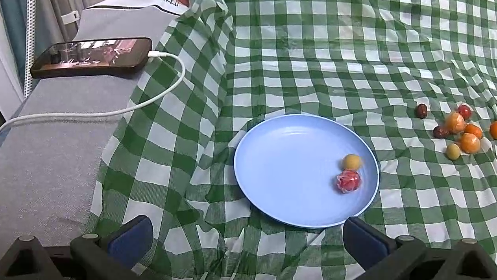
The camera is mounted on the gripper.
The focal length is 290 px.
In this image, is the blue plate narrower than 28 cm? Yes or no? yes
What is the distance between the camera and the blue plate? 41.7 cm
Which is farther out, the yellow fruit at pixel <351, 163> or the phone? the yellow fruit
